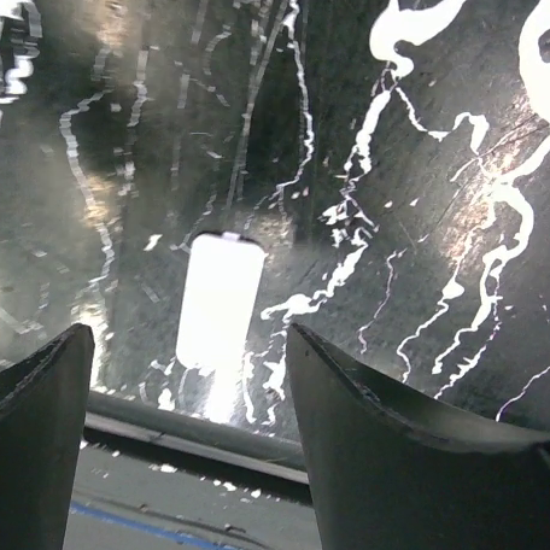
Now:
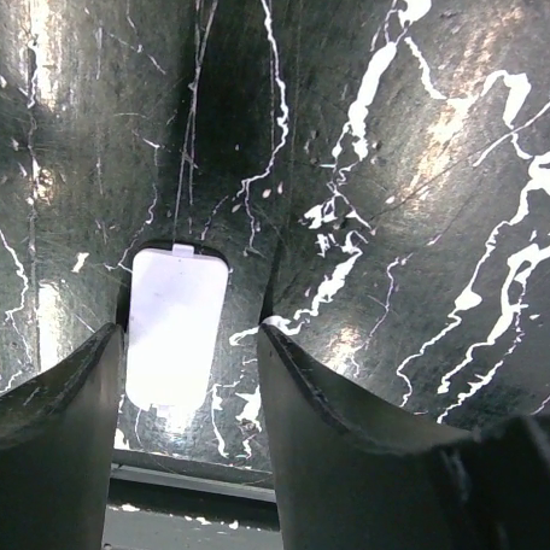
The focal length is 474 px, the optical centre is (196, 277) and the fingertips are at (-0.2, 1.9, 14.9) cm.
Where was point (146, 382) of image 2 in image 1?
[193, 346]
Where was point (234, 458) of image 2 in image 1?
[260, 425]
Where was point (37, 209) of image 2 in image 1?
[127, 200]
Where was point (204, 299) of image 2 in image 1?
[242, 278]
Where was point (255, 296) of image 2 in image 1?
[283, 277]
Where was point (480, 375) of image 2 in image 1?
[467, 359]
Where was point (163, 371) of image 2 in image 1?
[208, 336]
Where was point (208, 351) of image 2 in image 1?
[243, 322]
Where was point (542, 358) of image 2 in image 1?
[518, 346]
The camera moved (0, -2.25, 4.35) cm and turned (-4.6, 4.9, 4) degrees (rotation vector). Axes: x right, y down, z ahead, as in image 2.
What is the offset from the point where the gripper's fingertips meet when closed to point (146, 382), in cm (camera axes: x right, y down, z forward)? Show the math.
Match in image 1: (193, 346)
Lens distortion: small
Corrected for the turn = (193, 346) rotated by (4.6, -4.9, -4) degrees = (156, 309)
Disparity in y = 309 - 382 = -73 px
Pixels from centre = 309 - 277 = 32 px
Depth = (focal length * move down - pixels from centre * move ahead) / disparity = (474 * (-2.25) - 32 * 4.35) / (-73) = (-1066.5 - 139.2) / (-73) = -1205.7 / (-73) = 16.5 cm
Right of the camera = (x - centre x) * depth / focal length = (146 - 196) * 16.5 / 474 = -1.7 cm
Down from the camera = (y - centre y) * depth / focal length = (382 - 277) * 16.5 / 474 = 3.7 cm
Offset = (right, down, depth) - fingertips = (-1.7, 3.7, 16.5) - (-0.2, 1.9, 14.9) = (-1.5, 1.8, 1.6) cm
Between the fingers? no
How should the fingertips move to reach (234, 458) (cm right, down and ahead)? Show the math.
Match in image 1: (260, 425)
Lens distortion: small
Corrected for the turn = (260, 425) rotated by (4.6, -4.9, -4) degrees = (227, 380)
Disparity in y = 380 - 458 = -78 px
Pixels from centre = 380 - 277 = 103 px
Depth = (focal length * move down - pixels from centre * move ahead) / disparity = (474 * (-2.25) - 103 * 4.35) / (-78) = (-1066.5 - 448.05) / (-78) = -1514.55 / (-78) = 19.4 cm
Right of the camera = (x - centre x) * depth / focal length = (234 - 196) * 19.4 / 474 = 1.6 cm
Down from the camera = (y - centre y) * depth / focal length = (458 - 277) * 19.4 / 474 = 7.4 cm
Offset = (right, down, depth) - fingertips = (1.6, 7.4, 19.4) - (-0.2, 1.9, 14.9) = (1.8, 5.5, 4.5) cm
Between the fingers? no
